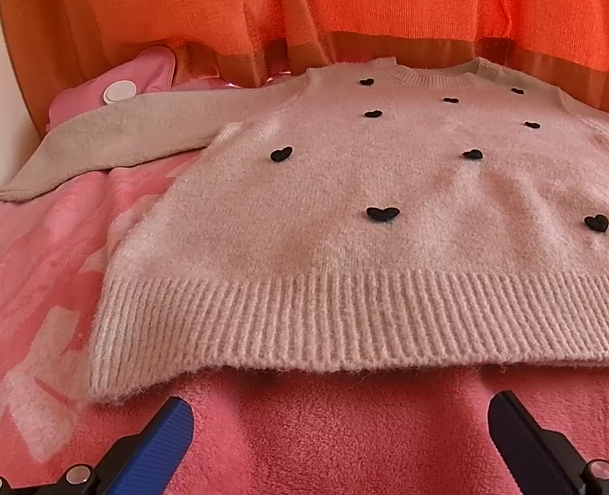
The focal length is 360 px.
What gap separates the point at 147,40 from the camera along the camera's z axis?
1.515 feet

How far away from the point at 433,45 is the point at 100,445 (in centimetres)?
62.2

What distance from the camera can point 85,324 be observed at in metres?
0.19

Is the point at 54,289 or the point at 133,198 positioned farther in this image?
the point at 133,198

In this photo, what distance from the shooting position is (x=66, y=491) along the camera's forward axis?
55mm

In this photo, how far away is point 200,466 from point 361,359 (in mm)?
74

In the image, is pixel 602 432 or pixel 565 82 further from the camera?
pixel 565 82

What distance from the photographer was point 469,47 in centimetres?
47.5

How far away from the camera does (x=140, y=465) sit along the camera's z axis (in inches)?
2.87

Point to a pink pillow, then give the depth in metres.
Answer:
[116,85], 0.459 metres

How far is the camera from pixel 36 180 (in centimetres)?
38.2

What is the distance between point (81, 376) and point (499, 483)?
0.20 meters

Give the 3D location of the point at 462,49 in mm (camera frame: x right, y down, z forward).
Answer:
(240, -328, 480)

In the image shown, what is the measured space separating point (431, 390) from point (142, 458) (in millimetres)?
108

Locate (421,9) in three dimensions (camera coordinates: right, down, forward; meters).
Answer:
(0.163, -0.371, 0.447)

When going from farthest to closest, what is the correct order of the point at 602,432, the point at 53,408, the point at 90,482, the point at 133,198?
1. the point at 133,198
2. the point at 53,408
3. the point at 602,432
4. the point at 90,482

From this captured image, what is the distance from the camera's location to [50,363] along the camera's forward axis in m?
0.17

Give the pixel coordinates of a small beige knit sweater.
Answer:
(398,238)

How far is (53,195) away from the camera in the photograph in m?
0.36
